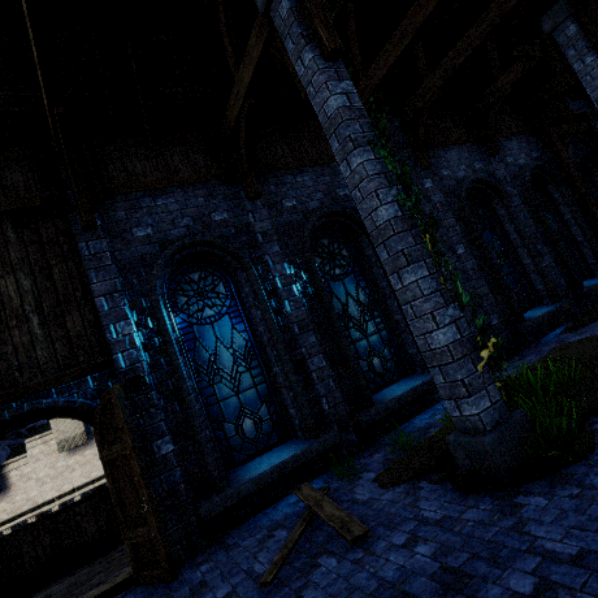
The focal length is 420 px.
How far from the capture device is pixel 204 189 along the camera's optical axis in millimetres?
8265

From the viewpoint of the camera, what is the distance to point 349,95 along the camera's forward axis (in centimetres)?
512

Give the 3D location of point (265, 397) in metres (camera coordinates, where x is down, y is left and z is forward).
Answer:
(1.78, 0.59, 8.03)

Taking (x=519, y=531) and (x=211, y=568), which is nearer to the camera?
(x=519, y=531)

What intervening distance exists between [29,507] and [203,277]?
21.7 m

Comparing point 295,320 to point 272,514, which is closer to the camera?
point 272,514

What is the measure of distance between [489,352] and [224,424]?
15.8 feet

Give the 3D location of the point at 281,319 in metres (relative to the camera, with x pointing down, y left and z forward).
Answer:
(0.35, 0.32, 8.12)

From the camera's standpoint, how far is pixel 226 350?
315 inches

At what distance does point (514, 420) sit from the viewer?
4503 millimetres

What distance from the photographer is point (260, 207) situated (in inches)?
336

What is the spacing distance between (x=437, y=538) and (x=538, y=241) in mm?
10312

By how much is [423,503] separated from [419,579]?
1298 millimetres

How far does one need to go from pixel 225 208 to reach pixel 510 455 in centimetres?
641

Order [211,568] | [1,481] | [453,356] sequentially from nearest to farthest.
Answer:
[453,356] < [211,568] < [1,481]

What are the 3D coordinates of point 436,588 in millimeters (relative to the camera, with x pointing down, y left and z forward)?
(2199, -1064, 3337)

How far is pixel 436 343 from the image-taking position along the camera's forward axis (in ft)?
15.3

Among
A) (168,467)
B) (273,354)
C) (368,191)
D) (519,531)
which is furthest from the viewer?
(273,354)

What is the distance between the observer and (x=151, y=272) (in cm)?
749

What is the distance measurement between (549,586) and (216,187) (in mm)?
7688

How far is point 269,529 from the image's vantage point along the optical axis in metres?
6.20

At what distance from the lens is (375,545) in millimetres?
4402

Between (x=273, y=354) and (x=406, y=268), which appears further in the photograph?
(x=273, y=354)
